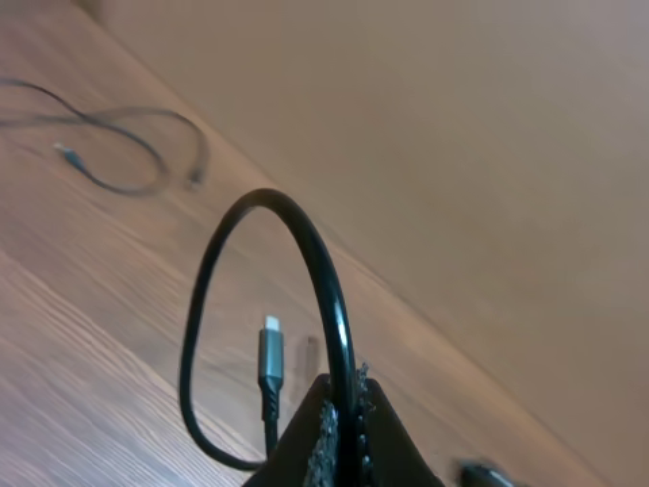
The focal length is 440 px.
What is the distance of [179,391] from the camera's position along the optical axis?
518mm

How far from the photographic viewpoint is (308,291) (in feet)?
2.293

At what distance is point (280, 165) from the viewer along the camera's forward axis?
76.3cm

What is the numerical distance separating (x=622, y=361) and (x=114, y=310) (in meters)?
0.757

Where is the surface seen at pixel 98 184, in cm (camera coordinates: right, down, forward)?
(-30.1, -7.8, 60.4)

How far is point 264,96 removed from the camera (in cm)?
69.8

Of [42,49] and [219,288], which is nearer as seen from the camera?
[219,288]

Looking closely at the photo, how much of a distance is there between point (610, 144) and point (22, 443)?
2.340ft

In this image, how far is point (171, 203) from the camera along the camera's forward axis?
64.7cm

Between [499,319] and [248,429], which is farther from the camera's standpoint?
[499,319]

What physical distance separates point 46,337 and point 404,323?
528 millimetres

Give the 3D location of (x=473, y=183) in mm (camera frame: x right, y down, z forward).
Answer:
(217, -87, 624)

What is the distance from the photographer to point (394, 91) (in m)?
0.601

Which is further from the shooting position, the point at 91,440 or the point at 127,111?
the point at 127,111

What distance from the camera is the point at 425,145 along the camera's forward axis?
625mm

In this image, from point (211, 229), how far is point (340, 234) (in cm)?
23.4

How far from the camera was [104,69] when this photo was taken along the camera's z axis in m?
0.709

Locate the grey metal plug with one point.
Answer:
[272, 351]
